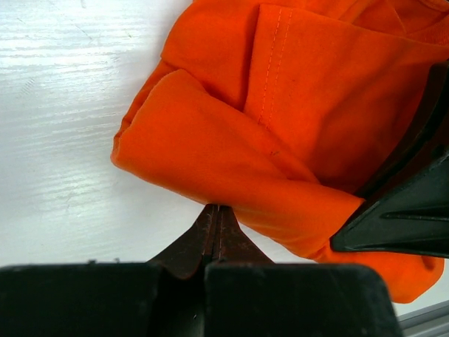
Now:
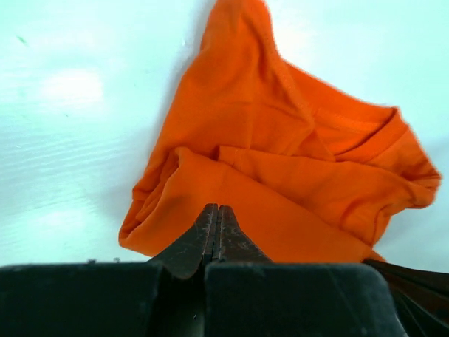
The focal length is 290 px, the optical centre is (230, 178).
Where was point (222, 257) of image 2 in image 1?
on the gripper
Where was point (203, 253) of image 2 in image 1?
on the gripper
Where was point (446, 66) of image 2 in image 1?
out of view
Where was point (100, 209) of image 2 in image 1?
hidden
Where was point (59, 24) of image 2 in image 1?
out of view
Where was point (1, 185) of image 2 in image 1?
[56, 109]
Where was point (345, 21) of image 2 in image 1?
out of view
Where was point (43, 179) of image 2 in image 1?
[99, 107]
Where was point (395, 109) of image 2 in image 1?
out of view
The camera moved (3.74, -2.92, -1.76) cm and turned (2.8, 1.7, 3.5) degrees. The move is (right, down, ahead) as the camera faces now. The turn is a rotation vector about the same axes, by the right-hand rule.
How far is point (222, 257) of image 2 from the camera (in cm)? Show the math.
Match in image 1: it moves with the camera, so can't triangulate
Depth by eye ≈ 8.0 cm
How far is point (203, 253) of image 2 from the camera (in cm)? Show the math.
Match in image 1: it moves with the camera, so can't triangulate
Depth by eye ≈ 8.4 cm
